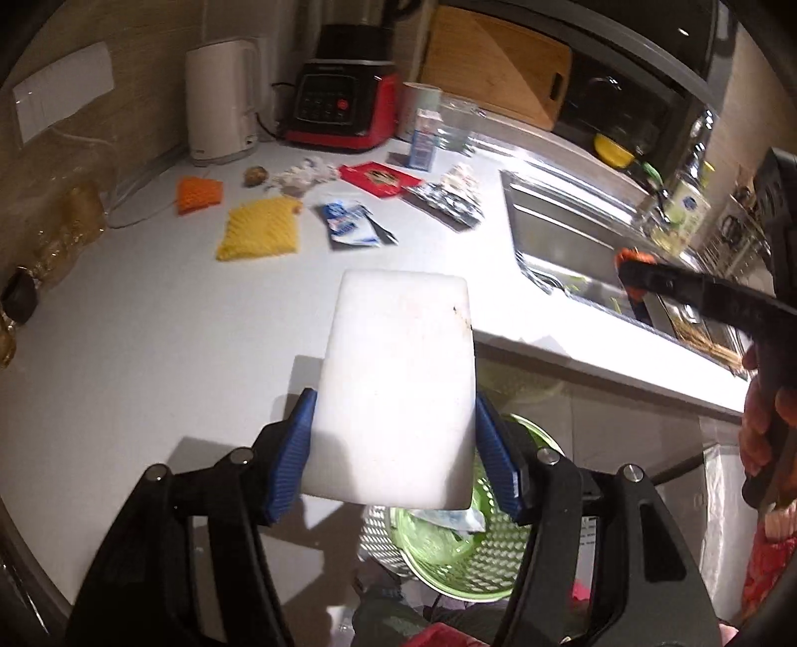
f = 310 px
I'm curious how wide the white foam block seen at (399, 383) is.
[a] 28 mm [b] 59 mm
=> b
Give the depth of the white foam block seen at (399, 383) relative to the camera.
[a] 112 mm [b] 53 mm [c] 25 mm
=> a
